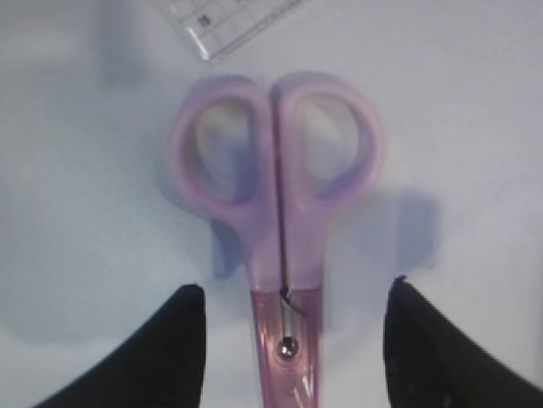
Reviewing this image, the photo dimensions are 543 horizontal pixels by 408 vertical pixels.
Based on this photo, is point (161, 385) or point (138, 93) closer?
point (161, 385)

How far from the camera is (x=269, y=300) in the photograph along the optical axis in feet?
0.443

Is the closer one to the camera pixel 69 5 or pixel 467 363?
pixel 467 363

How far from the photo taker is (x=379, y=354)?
5.63 inches

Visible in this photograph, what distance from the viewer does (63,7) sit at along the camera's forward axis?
4.52 inches

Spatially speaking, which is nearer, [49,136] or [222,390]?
[49,136]

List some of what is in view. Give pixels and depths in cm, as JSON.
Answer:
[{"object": "pink scissors", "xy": [277, 194], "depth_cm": 12.7}]

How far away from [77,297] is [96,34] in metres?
0.068

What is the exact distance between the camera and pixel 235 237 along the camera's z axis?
0.432 ft

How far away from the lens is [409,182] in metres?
0.127

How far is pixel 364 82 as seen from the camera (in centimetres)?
12.0

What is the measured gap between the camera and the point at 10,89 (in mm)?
121

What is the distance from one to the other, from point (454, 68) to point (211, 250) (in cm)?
7.6

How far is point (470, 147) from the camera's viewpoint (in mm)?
125

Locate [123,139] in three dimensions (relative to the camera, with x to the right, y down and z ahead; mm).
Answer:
(-36, -16, 124)

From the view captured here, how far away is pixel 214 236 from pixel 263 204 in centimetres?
1.6

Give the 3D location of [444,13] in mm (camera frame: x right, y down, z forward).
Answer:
(40, -44, 115)

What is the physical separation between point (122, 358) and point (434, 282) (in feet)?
0.279
